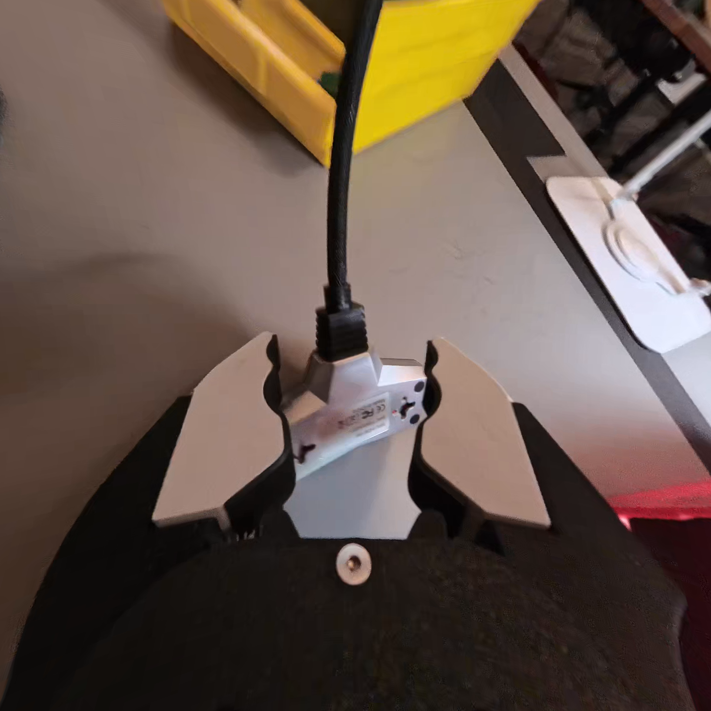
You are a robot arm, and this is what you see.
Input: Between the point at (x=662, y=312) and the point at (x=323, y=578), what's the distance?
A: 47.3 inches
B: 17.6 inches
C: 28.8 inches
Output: B
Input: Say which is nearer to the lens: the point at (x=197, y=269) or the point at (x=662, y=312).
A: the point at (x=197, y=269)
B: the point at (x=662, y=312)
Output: A
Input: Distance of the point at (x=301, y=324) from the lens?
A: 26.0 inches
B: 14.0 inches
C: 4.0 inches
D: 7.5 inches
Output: D
